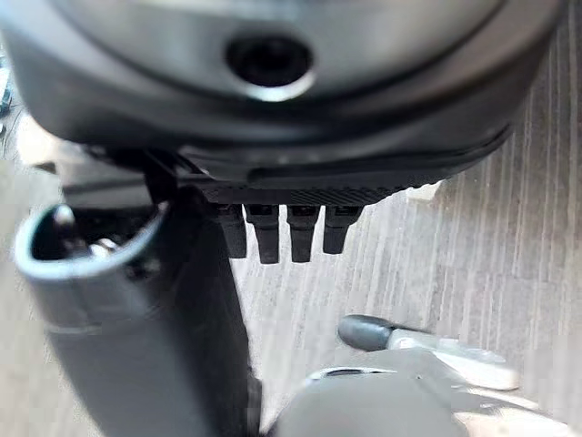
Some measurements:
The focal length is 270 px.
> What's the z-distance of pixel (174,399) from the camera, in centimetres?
6
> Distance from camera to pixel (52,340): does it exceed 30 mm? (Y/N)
Y
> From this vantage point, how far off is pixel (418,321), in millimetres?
561
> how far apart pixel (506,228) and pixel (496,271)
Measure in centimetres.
9
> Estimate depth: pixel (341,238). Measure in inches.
7
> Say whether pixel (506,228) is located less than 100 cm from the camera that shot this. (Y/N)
Y
